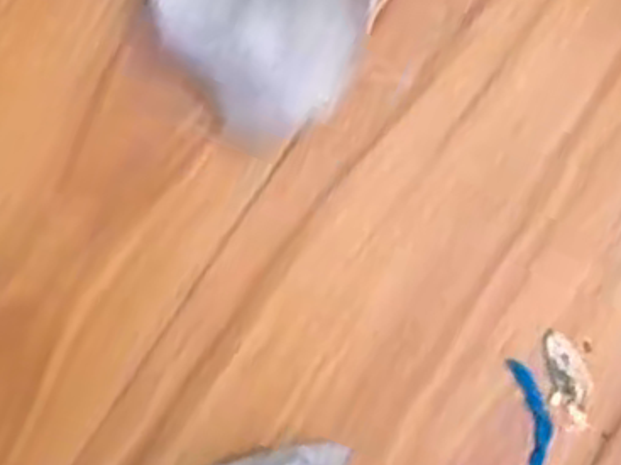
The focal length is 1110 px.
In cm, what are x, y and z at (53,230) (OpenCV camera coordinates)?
(-9.2, -0.1, 40.3)

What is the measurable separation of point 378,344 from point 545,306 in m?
0.061

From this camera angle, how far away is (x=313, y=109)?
0.372 m

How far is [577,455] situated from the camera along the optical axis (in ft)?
1.264

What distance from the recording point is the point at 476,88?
40.9cm

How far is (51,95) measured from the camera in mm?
412

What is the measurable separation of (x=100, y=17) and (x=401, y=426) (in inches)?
7.27

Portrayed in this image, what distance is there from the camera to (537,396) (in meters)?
0.387

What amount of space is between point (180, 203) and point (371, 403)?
0.097 meters

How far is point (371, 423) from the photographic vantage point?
389mm

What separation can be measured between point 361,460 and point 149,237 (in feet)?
0.351

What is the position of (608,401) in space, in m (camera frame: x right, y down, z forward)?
(0.103, 0.058, 0.387)

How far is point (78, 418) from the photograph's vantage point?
38.7 cm

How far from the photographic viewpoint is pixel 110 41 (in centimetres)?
41.0

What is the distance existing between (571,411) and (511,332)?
3.3 cm

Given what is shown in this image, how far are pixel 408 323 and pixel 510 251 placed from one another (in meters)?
0.045

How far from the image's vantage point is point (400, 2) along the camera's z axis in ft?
1.361

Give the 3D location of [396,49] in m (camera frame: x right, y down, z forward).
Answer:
(0.032, -0.068, 0.407)
